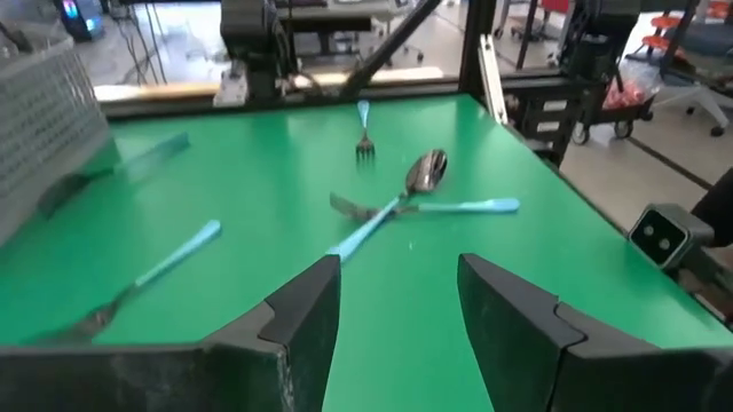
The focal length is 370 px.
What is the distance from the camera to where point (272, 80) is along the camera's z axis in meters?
0.609

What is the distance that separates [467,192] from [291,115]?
0.327m

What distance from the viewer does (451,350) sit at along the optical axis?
27.1 centimetres

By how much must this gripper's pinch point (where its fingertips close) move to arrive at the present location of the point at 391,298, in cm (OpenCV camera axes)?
(0.8, 5.5, 20.0)

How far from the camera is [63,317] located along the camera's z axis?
29.4cm

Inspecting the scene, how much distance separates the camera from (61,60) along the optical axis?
450mm

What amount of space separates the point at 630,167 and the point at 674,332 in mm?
2149

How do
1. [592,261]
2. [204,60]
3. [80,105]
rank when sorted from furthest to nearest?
[204,60]
[80,105]
[592,261]

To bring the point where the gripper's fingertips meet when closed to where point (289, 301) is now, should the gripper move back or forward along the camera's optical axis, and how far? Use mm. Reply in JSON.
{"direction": "back", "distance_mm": 35}

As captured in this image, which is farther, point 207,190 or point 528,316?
point 207,190

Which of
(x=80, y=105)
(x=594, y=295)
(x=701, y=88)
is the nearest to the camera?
(x=594, y=295)

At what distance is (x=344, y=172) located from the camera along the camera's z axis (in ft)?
1.532

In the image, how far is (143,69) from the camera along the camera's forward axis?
128.82 inches

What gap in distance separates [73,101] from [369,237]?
42.4 cm

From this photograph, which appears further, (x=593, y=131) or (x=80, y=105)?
(x=593, y=131)

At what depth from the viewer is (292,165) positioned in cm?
48.0

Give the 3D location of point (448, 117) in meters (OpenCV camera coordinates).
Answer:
(0.126, -0.148, 0.593)

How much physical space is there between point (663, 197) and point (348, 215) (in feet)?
6.719

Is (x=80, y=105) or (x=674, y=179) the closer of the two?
(x=80, y=105)

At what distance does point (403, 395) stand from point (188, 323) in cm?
17.5

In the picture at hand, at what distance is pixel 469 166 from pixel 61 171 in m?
0.500

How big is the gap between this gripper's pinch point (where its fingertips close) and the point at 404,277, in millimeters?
223

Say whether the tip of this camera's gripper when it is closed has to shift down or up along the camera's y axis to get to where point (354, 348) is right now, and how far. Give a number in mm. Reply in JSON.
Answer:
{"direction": "down", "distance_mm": 83}

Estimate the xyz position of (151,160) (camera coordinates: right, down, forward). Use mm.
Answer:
(-287, -65, 487)

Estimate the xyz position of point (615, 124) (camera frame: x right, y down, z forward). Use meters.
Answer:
(1.554, -0.541, 2.323)

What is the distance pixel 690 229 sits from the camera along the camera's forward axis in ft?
1.006

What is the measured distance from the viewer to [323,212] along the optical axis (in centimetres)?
40.3
